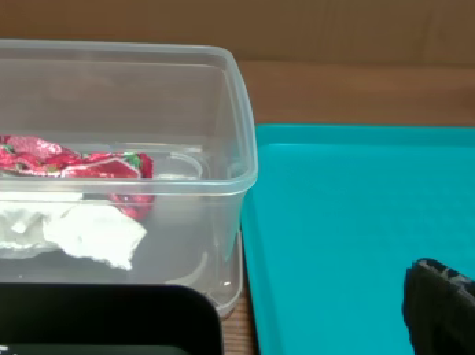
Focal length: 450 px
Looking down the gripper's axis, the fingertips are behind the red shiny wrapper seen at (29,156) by 8.7 inches.
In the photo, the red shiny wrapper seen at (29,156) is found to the left of the gripper.
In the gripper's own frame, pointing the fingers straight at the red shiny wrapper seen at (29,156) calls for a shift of 4.9 inches left and 4.1 inches down.
